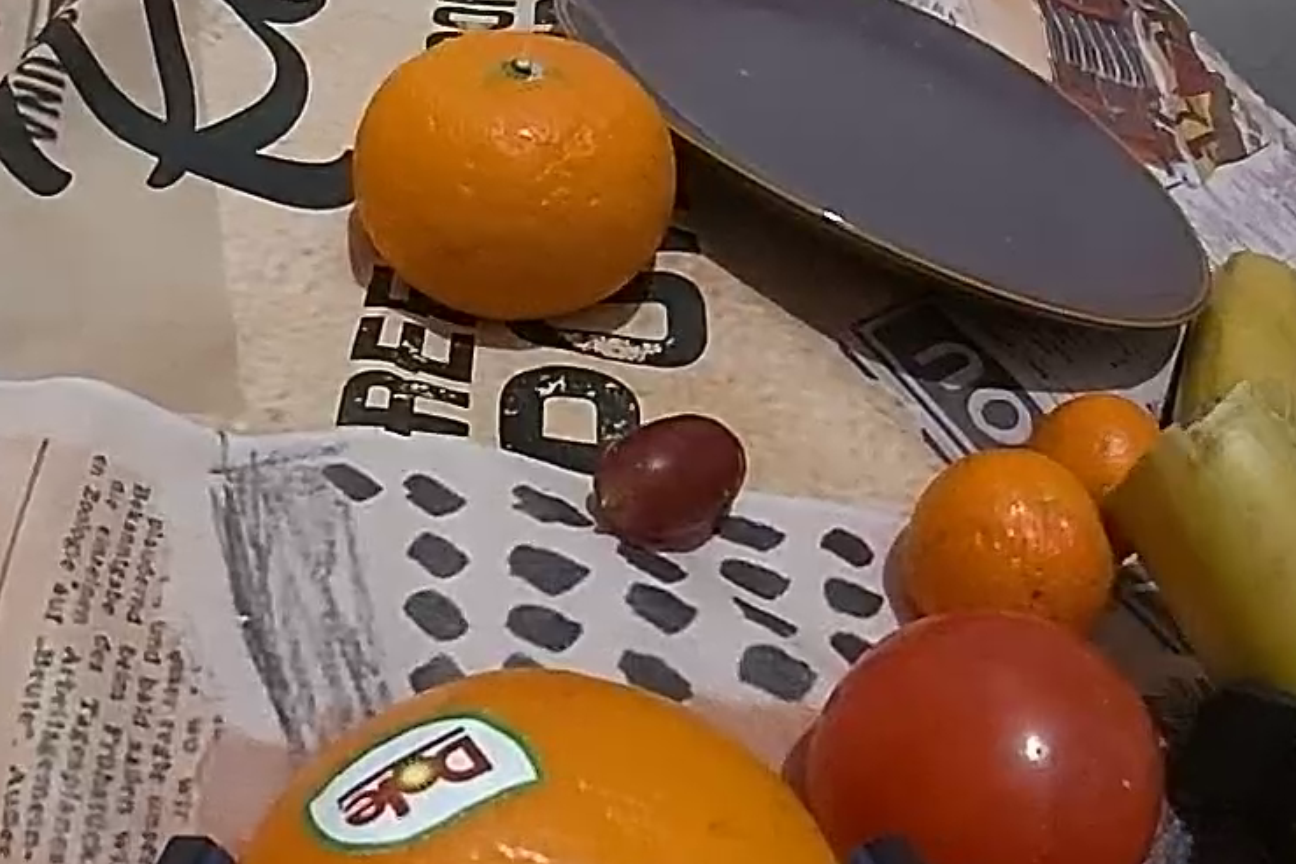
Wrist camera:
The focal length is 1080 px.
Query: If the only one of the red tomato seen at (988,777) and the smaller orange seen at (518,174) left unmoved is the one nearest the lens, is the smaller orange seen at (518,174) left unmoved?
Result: No
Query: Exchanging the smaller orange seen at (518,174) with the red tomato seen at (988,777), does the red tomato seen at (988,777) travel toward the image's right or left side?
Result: Left
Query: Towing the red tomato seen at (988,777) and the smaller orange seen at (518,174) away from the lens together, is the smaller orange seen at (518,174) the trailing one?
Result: No
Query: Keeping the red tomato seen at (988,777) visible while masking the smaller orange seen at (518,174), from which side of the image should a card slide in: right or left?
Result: Left
